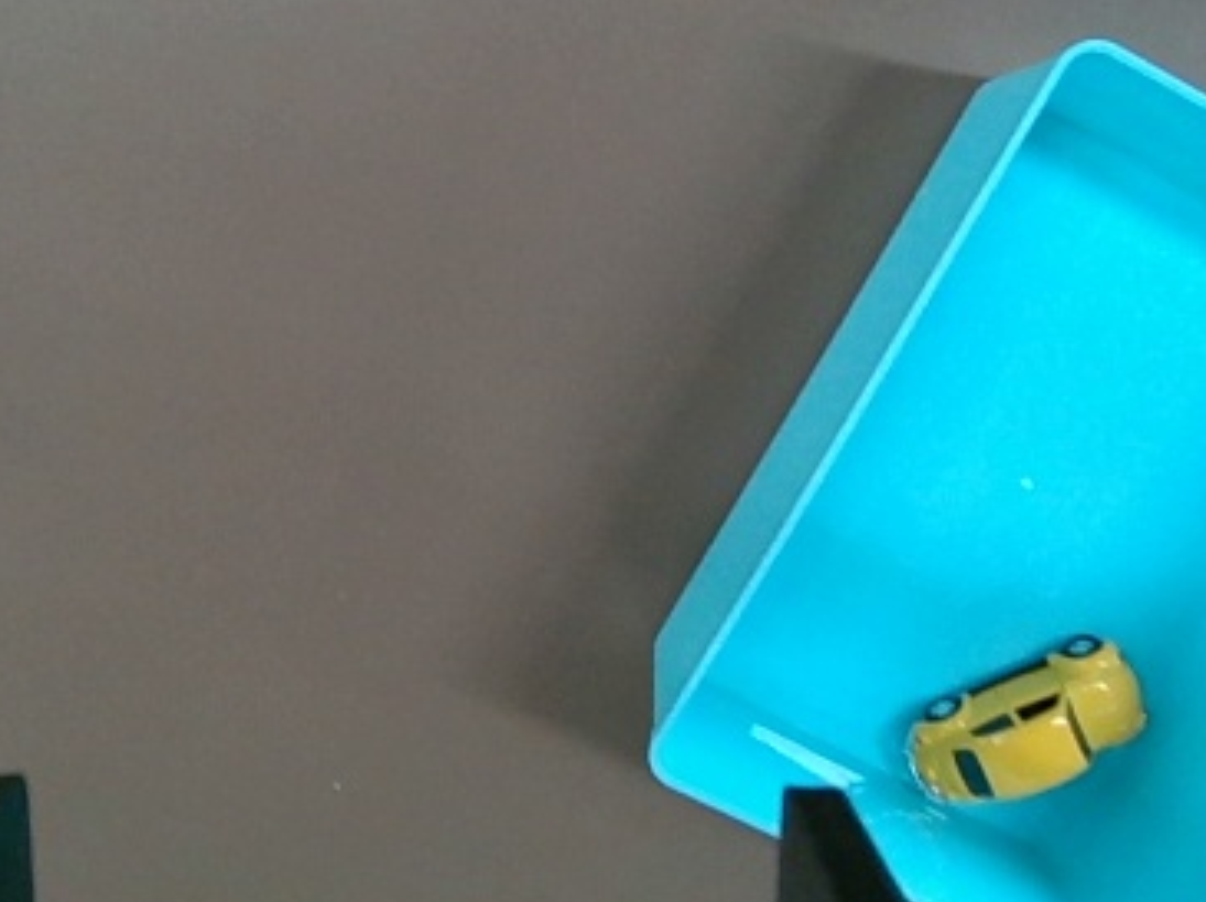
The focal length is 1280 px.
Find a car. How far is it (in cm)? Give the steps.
Location: (1025, 731)
Opposite edges: (920, 778), (1136, 679)
Apparent size = sqrt((1136 - 920)^2 + (778 - 679)^2) = 238 px
Actual size ≈ 10.3 cm
Depth = focal length * actual size / apparent size = 1280 * 10.3 / 238 = 55.4 cm
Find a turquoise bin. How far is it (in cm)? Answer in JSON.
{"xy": [1158, 391], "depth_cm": 56.3}
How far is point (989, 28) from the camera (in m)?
0.539
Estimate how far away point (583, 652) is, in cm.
59.4
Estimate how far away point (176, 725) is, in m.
0.606
